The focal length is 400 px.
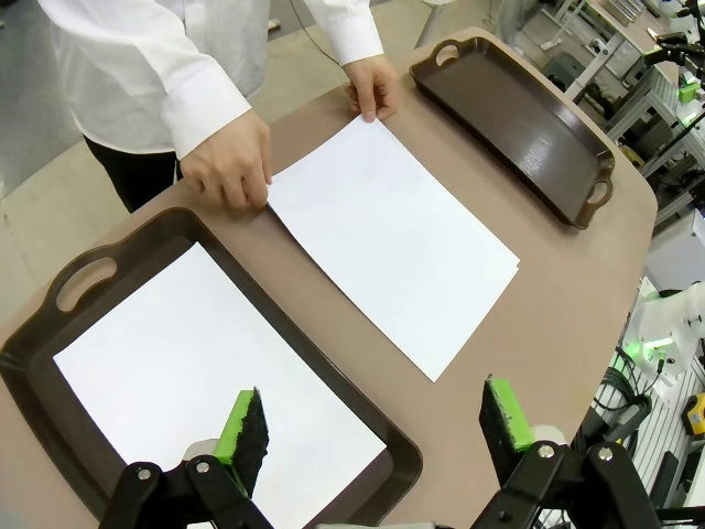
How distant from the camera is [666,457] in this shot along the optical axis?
0.643 m

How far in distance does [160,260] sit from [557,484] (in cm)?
41.8

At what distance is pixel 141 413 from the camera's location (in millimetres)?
337

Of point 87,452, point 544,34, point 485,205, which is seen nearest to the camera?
point 87,452

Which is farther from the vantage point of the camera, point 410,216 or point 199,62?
point 410,216

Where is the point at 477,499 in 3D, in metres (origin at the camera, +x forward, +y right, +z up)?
(0.389, 0.146, -0.267)

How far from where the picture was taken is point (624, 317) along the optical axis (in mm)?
553

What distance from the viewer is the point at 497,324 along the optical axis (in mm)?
483

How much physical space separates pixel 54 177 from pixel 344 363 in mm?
1572

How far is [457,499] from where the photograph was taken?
0.384m

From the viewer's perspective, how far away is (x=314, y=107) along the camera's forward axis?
546mm

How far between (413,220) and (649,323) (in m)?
0.636

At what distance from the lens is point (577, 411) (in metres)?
0.465

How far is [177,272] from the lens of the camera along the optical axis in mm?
402

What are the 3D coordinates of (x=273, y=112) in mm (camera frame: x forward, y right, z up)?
(1671, -345, 692)

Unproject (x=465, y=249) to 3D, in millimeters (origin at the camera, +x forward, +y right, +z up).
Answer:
(515, 152, 24)

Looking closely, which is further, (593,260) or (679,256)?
(679,256)

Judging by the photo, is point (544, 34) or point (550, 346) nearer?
point (550, 346)

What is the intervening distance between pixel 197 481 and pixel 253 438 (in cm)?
3.5

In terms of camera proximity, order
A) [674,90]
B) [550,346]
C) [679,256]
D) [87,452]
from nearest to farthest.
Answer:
[87,452] → [550,346] → [679,256] → [674,90]

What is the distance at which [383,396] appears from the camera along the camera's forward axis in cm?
41.3

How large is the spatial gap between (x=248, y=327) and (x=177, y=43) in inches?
12.11

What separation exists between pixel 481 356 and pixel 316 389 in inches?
8.14
